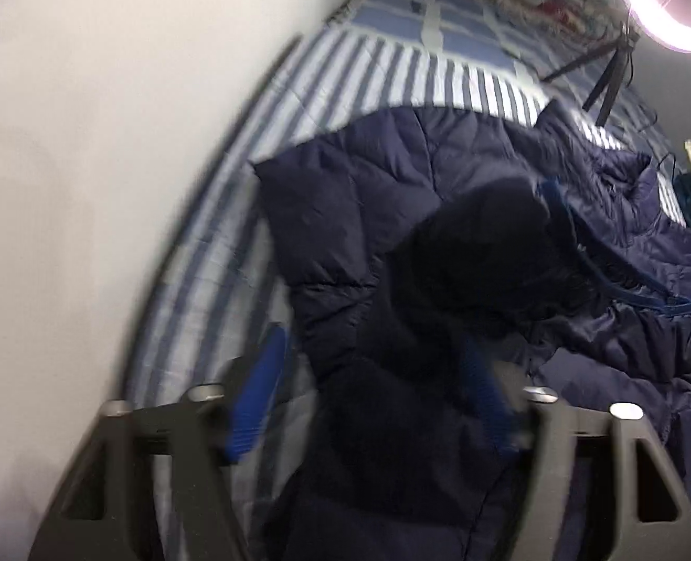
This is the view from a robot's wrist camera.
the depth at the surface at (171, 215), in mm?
Around 186 millimetres.
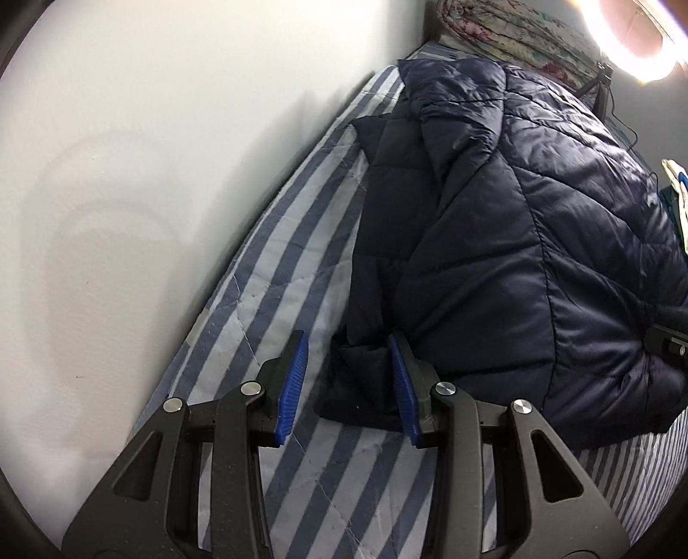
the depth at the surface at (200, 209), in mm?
Around 137 millimetres.
